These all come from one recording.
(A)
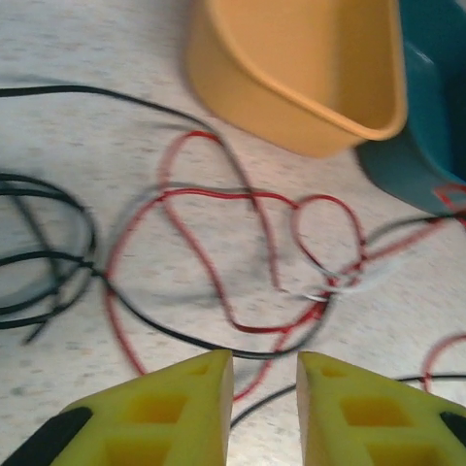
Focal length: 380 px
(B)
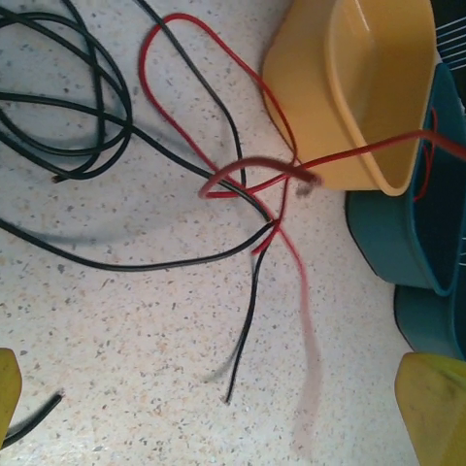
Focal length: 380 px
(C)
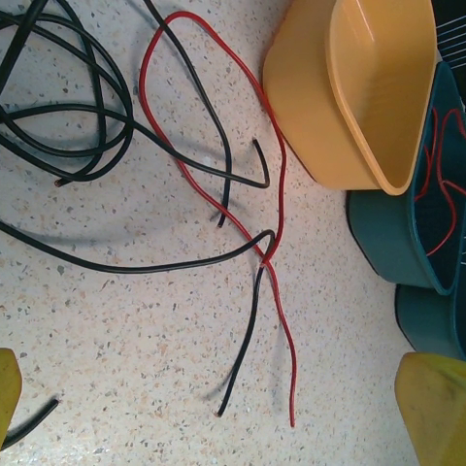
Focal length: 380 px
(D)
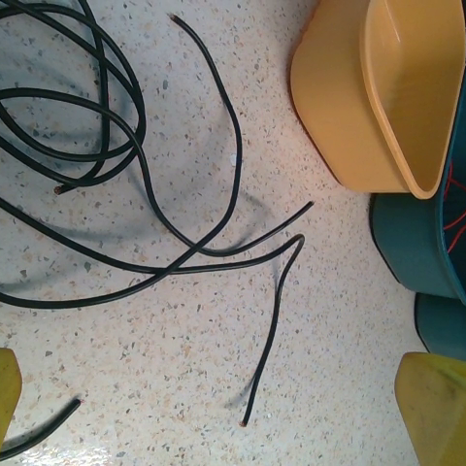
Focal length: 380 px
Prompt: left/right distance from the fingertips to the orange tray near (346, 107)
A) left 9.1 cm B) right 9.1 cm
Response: B)

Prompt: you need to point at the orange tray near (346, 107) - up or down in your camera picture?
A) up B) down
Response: A)

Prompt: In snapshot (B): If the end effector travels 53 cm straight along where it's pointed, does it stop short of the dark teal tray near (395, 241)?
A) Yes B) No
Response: B)

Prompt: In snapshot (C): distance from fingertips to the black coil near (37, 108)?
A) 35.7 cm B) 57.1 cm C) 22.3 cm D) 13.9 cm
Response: D)

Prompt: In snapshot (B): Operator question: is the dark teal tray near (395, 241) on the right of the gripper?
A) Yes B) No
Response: A)

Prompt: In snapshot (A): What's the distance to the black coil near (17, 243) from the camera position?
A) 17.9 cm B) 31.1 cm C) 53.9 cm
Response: A)

